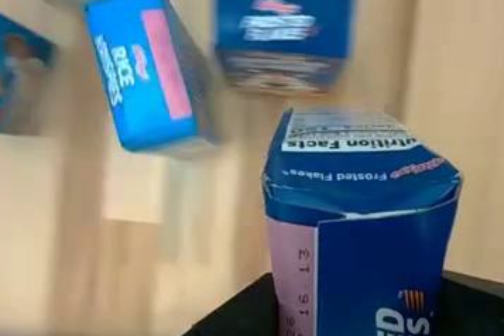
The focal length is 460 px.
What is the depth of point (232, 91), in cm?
35.3
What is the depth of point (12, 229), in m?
0.350
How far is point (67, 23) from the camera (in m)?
0.340
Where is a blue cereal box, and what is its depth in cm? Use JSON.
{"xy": [284, 13], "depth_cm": 23.1}
